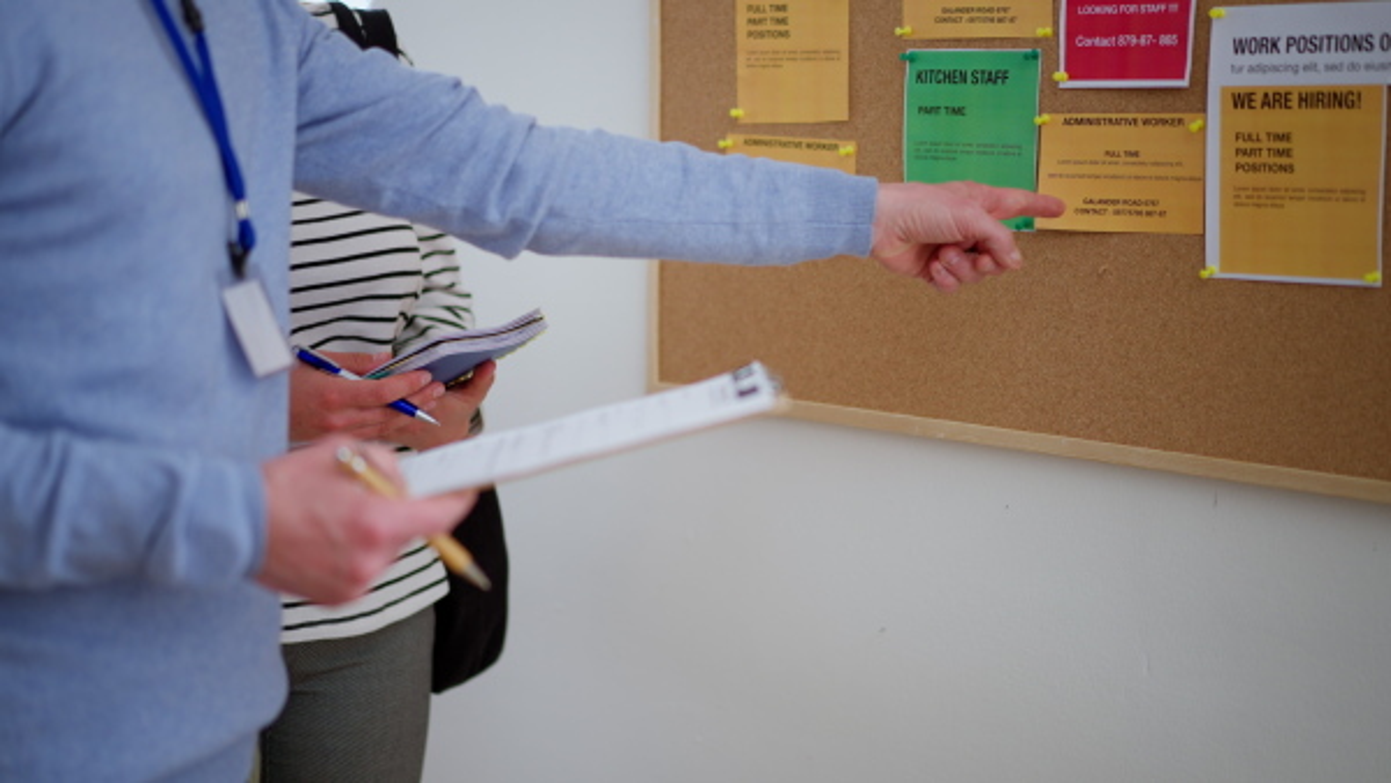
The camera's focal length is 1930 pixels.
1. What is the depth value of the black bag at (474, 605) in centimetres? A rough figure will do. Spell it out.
one hundred ninety-eight centimetres
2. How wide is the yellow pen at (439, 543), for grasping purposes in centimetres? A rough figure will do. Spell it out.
one centimetre
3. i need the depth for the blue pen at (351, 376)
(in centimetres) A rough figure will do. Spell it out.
one hundred seventy-four centimetres
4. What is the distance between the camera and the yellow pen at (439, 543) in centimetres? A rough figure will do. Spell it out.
one hundred twenty-three centimetres
